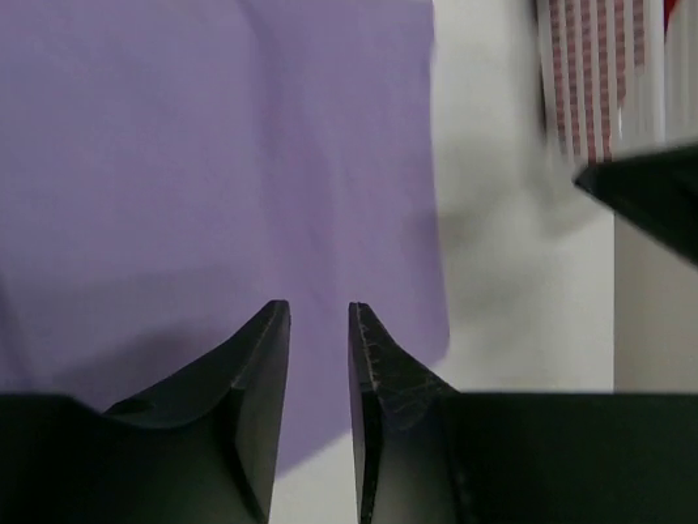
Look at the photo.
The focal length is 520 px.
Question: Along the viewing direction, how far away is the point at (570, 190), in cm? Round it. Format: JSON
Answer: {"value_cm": 51}

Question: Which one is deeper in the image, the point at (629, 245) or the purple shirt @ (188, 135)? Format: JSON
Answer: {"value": "point at (629, 245)"}

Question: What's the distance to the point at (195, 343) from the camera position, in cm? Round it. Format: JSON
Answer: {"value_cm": 23}

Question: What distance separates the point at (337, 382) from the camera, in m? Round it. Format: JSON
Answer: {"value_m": 0.30}

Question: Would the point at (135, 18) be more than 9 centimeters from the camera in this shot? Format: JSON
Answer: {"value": true}

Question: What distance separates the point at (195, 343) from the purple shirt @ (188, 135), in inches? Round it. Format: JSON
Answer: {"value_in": 4}

